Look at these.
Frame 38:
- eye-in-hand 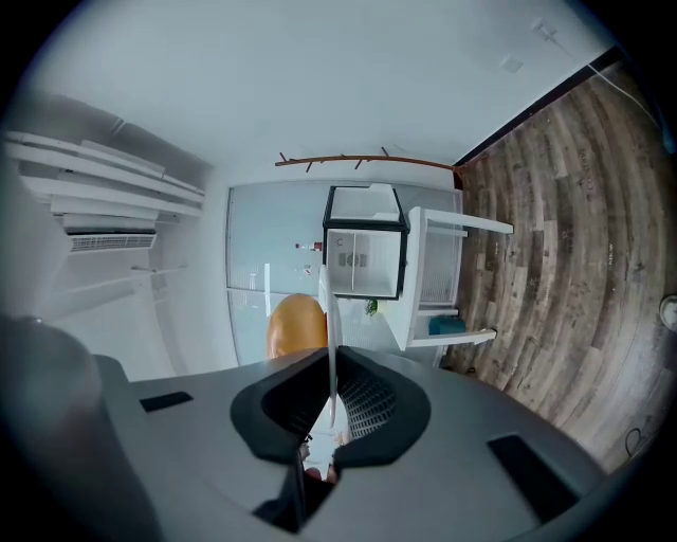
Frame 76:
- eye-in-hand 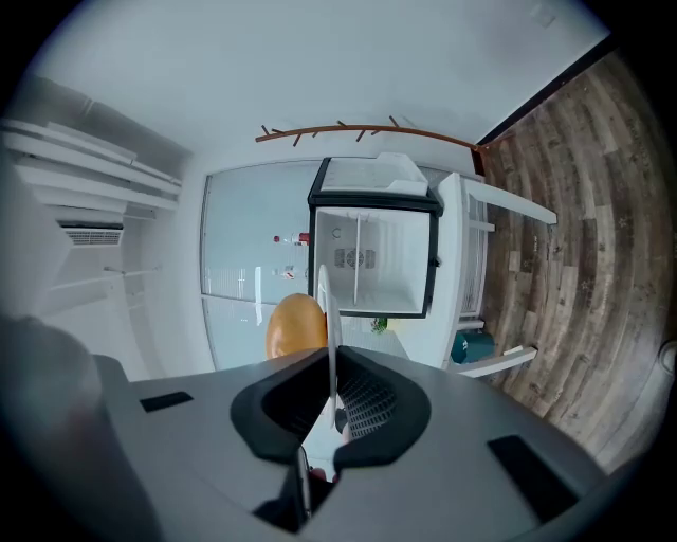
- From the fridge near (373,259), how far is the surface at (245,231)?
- About 95 cm
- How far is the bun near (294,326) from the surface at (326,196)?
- About 47 cm
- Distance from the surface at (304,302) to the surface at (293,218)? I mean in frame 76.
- About 103 cm
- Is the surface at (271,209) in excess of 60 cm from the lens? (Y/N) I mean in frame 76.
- Y
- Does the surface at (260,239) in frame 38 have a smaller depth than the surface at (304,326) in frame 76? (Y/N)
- N
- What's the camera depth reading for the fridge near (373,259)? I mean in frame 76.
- About 74 cm
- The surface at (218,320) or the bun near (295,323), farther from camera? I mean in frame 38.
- The surface at (218,320)
